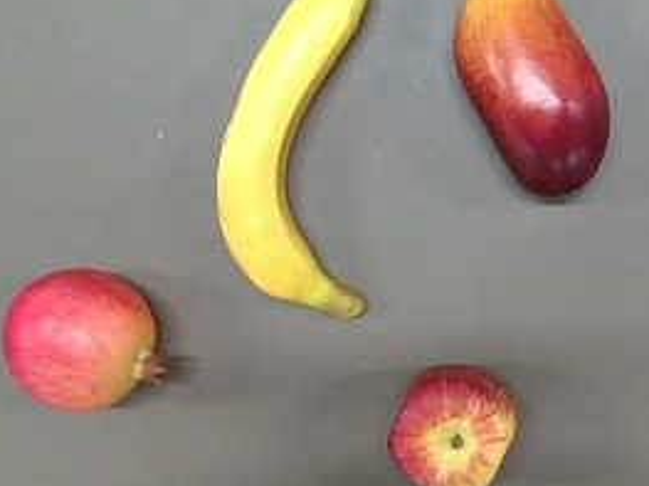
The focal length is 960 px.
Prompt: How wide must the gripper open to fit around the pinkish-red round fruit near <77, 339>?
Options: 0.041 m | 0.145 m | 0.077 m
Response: 0.077 m

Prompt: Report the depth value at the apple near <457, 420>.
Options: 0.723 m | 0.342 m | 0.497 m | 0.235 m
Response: 0.497 m

